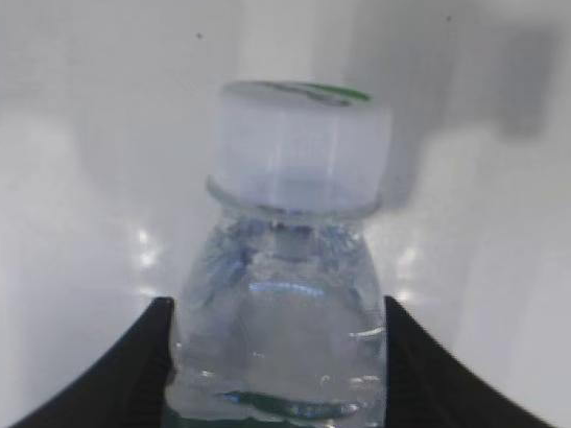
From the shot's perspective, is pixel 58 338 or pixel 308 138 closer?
pixel 308 138

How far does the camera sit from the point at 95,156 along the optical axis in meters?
0.150

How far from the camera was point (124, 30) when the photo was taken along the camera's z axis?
13.4cm

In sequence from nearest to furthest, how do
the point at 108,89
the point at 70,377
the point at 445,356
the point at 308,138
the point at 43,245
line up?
the point at 445,356, the point at 308,138, the point at 108,89, the point at 43,245, the point at 70,377

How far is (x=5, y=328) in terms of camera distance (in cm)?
17.7

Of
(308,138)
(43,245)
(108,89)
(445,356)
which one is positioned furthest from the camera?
(43,245)

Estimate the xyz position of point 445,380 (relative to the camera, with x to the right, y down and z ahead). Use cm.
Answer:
(2.5, 2.6, 8.2)

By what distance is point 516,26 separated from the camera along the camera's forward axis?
12.8 centimetres

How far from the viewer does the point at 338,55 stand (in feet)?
0.439

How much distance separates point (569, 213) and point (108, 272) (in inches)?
5.54

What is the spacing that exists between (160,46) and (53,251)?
7.5 cm

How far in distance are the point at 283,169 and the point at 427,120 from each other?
4.5 centimetres

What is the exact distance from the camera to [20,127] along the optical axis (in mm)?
147

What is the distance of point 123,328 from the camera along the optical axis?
17.5cm

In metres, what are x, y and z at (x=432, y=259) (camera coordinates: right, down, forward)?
(0.045, 0.014, 0.157)

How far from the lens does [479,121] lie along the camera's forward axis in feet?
0.456

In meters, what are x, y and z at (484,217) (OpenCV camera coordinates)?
(0.058, 0.001, 0.151)

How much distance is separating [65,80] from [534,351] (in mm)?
165

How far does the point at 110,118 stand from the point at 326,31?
0.065 meters

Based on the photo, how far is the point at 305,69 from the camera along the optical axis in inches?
5.34

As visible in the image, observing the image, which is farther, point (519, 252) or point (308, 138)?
point (519, 252)

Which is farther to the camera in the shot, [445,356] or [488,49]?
[488,49]

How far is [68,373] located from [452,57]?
16.3 centimetres
